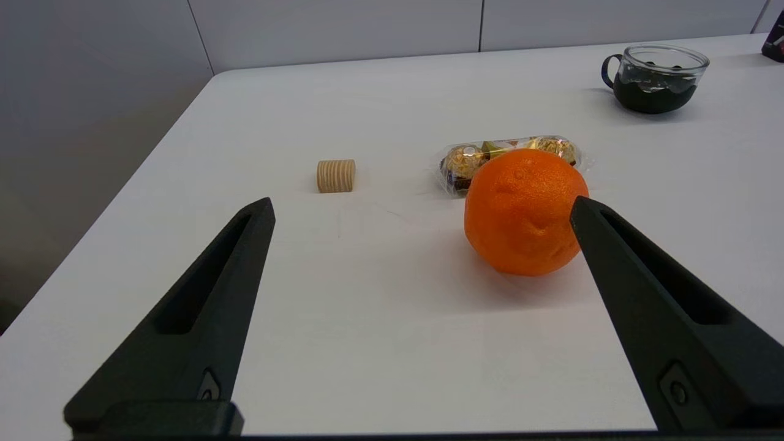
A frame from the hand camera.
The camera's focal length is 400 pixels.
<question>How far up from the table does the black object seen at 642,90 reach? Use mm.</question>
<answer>In this pose, the height of the black object seen at 642,90 is 40 mm.</answer>
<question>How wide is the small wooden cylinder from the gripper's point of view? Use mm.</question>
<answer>The estimated width of the small wooden cylinder is 32 mm.</answer>
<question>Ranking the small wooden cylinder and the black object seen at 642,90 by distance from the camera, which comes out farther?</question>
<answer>Of the small wooden cylinder and the black object seen at 642,90, the one with the larger depth is the black object.</answer>
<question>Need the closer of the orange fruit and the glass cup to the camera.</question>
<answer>Measured from the camera, the closer of the orange fruit and the glass cup is the orange fruit.</answer>
